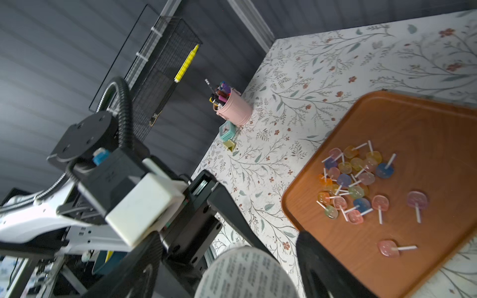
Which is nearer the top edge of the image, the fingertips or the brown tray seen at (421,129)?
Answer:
The brown tray seen at (421,129) is closer to the top edge than the fingertips.
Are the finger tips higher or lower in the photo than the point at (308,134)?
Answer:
In the photo, the finger tips appear lower than the point at (308,134).
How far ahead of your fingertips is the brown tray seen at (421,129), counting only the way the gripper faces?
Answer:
The brown tray seen at (421,129): 19.3cm.
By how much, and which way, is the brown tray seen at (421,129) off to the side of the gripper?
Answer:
Maybe 30.6cm to the right.
